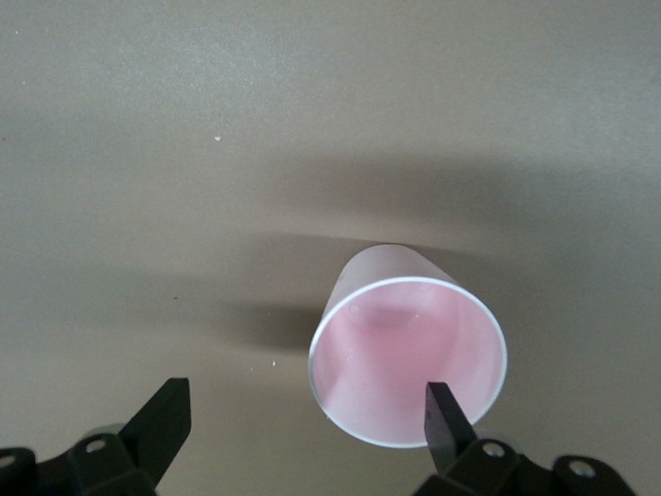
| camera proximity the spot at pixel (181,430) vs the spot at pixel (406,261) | The spot at pixel (181,430) |
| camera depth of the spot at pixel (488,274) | 23.3 cm |
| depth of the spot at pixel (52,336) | 25.1 cm |
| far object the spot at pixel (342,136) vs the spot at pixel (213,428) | The spot at pixel (213,428) |
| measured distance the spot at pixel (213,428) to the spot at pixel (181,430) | 13.7 cm |
